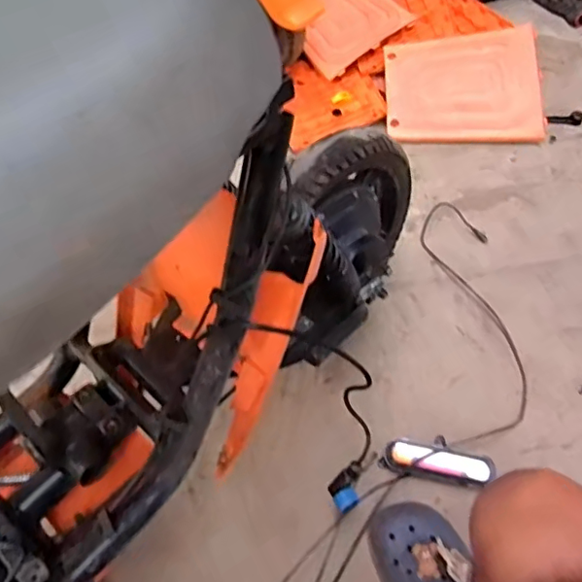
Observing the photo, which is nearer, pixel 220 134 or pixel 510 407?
pixel 220 134

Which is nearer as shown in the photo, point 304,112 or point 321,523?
point 321,523

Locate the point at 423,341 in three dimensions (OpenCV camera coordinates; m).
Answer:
(0.223, 0.083, 0.921)

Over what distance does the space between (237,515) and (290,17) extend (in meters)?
0.937

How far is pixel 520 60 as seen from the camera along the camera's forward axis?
3.738ft

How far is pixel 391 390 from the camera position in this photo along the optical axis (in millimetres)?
877

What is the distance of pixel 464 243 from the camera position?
1.007 meters

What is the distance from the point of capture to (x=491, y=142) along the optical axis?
1.155 metres

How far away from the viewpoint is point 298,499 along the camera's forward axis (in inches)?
32.05

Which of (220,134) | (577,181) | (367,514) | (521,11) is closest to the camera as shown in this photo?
(220,134)

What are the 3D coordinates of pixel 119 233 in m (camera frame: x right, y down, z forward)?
(-0.090, -0.031, 0.294)

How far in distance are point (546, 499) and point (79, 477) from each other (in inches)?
16.89

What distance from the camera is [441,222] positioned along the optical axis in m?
1.027

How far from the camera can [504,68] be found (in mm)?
1147

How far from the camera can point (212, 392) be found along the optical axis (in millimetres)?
514

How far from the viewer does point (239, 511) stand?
82.3cm

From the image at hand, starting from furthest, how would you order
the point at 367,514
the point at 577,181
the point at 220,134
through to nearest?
1. the point at 577,181
2. the point at 367,514
3. the point at 220,134

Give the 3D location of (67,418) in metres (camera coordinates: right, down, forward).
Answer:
(-0.227, 0.128, 0.589)

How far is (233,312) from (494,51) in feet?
3.345

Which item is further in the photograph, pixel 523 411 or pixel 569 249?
pixel 569 249

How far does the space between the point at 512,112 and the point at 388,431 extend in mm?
738

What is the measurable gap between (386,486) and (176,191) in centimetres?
62.6

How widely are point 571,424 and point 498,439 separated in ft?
0.378
